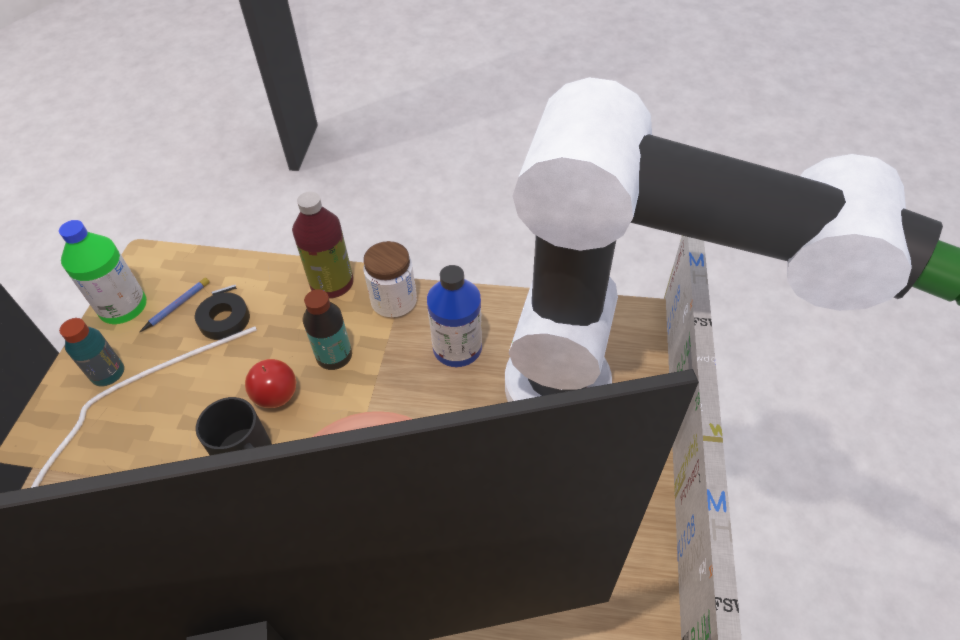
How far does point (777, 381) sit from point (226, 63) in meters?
2.451

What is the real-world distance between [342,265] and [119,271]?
0.299 metres

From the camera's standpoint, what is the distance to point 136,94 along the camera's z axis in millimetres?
2841

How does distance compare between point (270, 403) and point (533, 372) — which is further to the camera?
point (270, 403)

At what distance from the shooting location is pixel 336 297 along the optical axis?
1047mm

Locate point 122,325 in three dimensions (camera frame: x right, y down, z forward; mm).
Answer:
(-512, 8, 1023)

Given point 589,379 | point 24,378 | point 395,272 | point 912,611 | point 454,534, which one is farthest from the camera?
point 912,611

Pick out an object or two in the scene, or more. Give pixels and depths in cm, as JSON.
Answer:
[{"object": "jar", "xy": [390, 279], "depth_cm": 95.6}]

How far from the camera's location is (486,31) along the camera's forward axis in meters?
3.072

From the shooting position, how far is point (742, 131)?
2.625m

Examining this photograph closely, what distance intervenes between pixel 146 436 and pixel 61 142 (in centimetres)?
224.0

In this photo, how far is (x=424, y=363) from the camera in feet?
3.193

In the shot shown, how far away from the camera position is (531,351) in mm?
795

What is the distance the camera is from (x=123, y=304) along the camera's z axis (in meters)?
1.004

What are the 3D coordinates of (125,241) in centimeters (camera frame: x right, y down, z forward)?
(-116.2, -25.7, 234.2)

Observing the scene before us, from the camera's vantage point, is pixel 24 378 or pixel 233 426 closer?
pixel 233 426

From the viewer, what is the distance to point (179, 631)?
1.607 feet

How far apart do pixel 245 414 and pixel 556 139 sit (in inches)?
20.73
